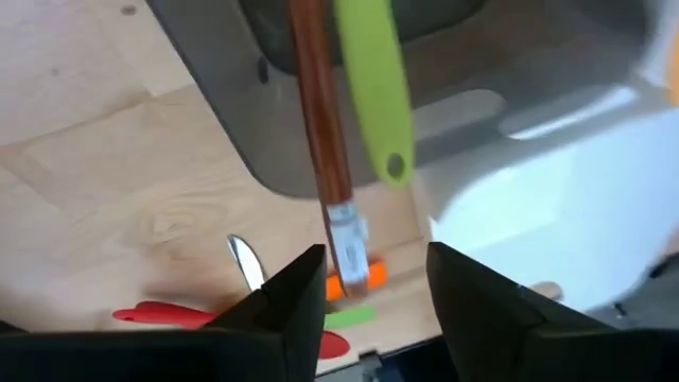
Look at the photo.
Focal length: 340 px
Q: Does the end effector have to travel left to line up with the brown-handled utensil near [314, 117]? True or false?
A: true
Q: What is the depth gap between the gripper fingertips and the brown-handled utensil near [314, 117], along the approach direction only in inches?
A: 0.5 in
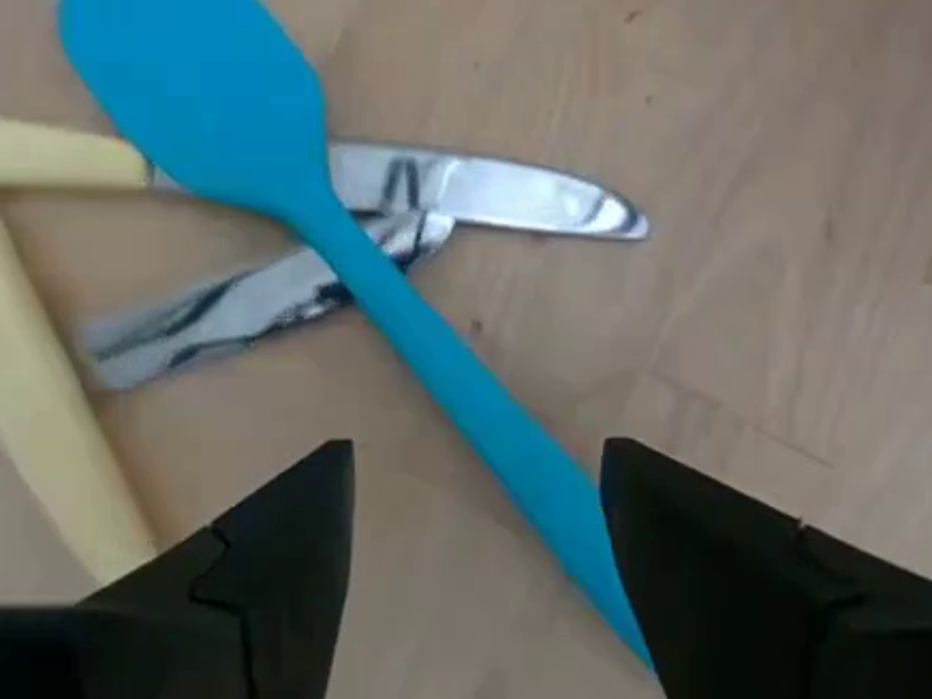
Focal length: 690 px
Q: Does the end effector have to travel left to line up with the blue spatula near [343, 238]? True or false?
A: true
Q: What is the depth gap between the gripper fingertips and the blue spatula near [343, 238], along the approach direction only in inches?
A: 2.0 in
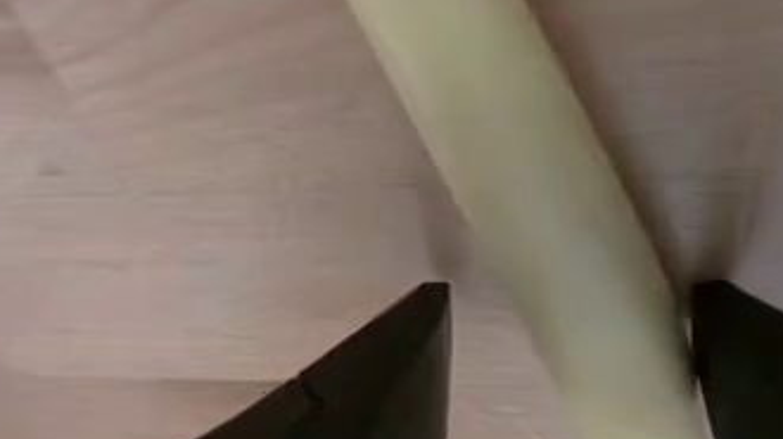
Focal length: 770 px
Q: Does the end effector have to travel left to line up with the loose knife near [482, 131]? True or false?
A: true
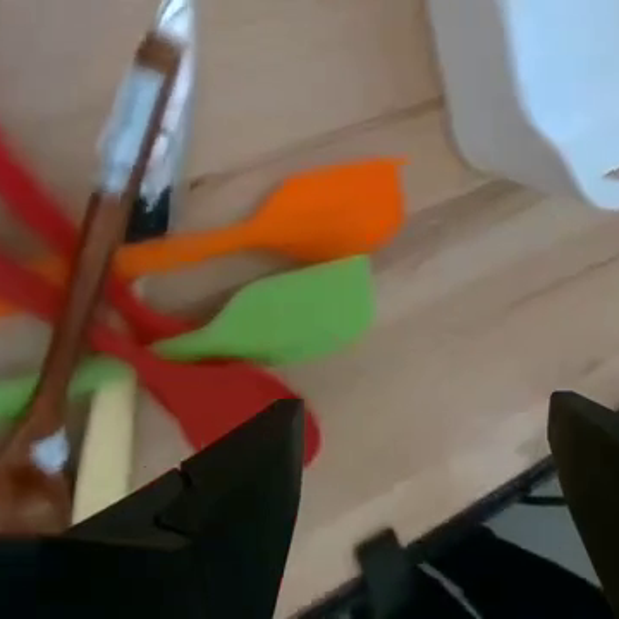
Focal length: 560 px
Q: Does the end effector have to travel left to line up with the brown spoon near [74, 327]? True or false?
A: true
